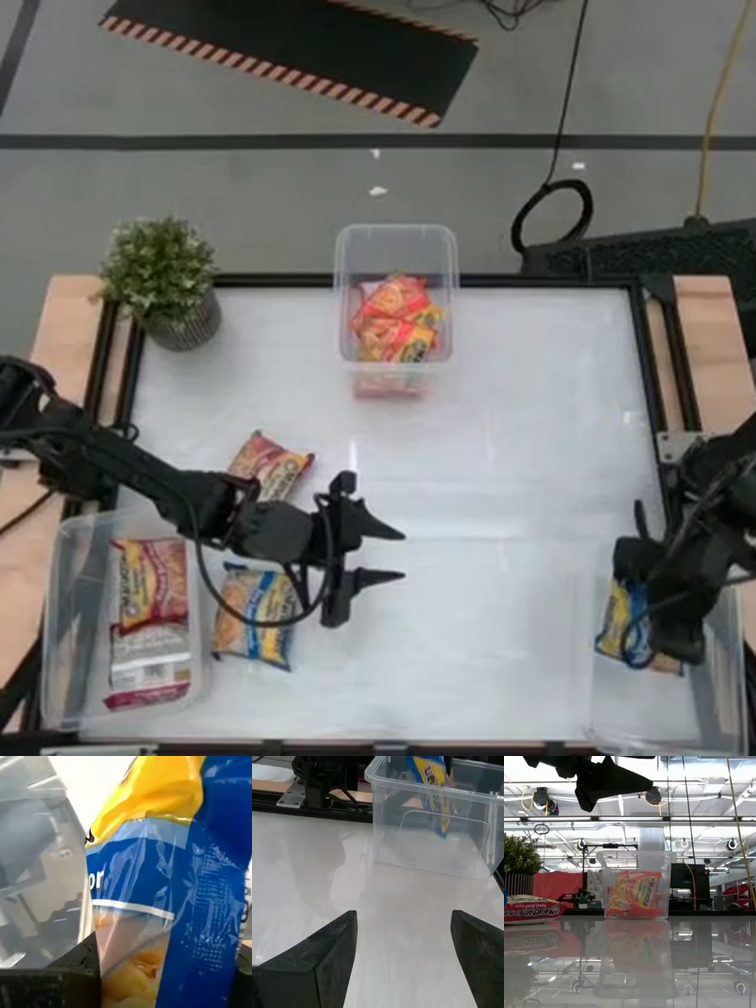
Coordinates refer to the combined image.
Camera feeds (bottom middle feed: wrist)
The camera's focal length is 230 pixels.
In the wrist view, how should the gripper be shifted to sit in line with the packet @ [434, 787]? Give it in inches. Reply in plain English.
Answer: 2.1 inches right and 2.9 inches up, then it's aligned.
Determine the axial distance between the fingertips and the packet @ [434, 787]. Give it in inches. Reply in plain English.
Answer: It's 8.8 inches.
